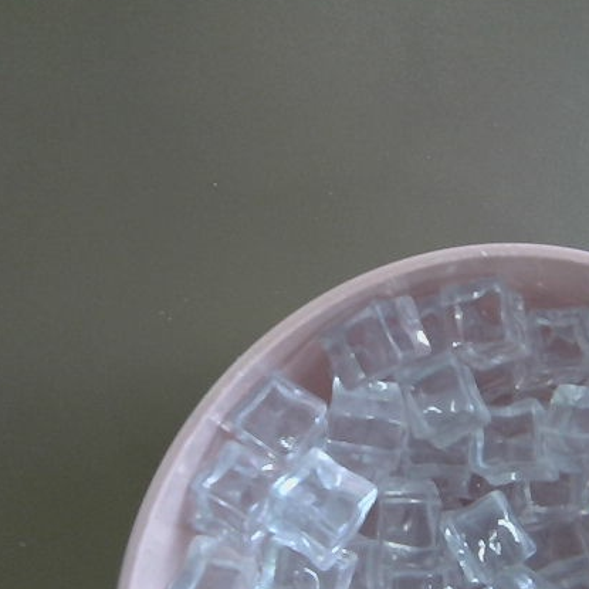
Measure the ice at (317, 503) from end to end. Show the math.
Physical size ≈ 2.7 cm
Opposite edges: (290, 545), (341, 467)
Apparent size = √((341 − 290)² + (545 − 467)²) = 93 px
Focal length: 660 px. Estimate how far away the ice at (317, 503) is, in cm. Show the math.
Distance = focal length × physical size ÷ apparent size = 660 × 2.7 ÷ 93 = 19.2 cm
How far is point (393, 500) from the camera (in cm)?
21.5
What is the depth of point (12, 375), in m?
0.245
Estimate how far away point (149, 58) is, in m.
0.254
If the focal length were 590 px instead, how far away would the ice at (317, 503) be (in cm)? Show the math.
Distance = focal length × physical size ÷ apparent size = 590 × 2.7 ÷ 93 = 17.1 cm
